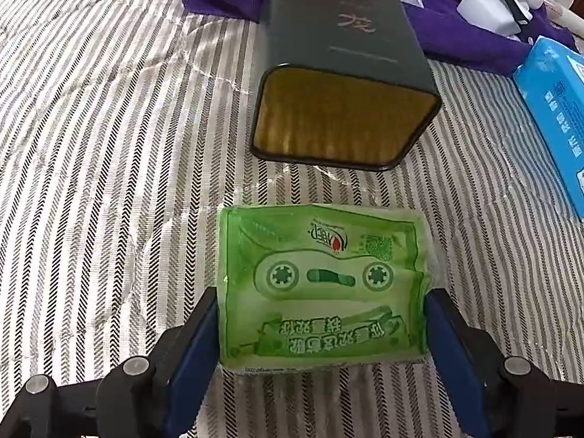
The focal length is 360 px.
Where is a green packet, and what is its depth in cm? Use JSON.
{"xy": [317, 285], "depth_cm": 10.7}
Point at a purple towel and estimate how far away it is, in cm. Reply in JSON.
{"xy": [444, 35], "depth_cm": 25.1}
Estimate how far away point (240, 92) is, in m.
0.200
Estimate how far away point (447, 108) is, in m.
0.247
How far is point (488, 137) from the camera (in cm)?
24.6
